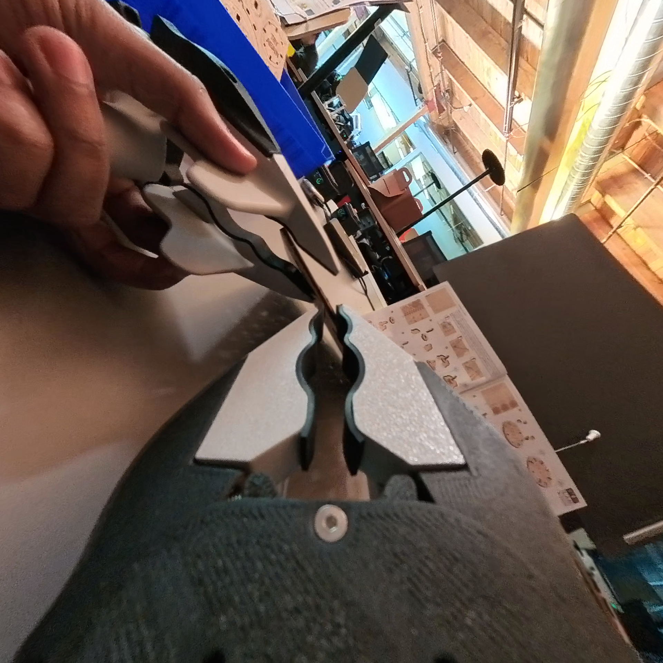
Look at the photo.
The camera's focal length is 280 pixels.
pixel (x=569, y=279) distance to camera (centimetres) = 46.6
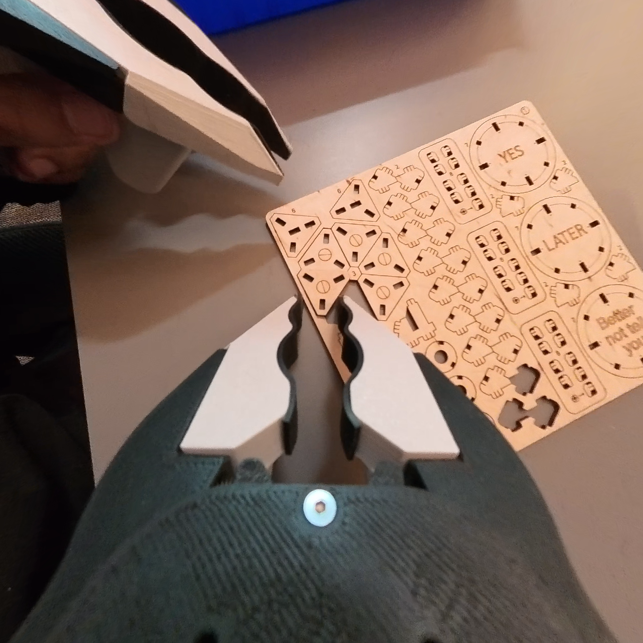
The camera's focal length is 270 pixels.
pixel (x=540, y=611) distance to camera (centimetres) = 3.9
